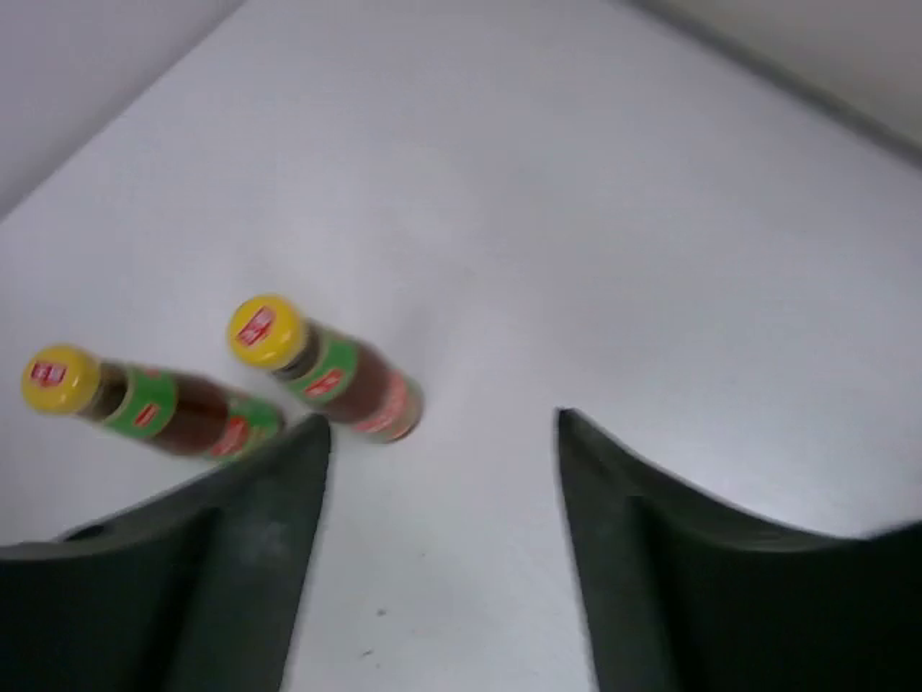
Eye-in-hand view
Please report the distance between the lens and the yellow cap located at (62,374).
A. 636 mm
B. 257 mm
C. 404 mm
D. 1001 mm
B
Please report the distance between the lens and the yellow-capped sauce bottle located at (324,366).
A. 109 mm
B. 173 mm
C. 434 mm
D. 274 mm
D
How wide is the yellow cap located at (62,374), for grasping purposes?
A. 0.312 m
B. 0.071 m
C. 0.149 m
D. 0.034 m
D
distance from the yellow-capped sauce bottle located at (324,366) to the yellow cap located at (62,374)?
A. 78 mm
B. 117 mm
B
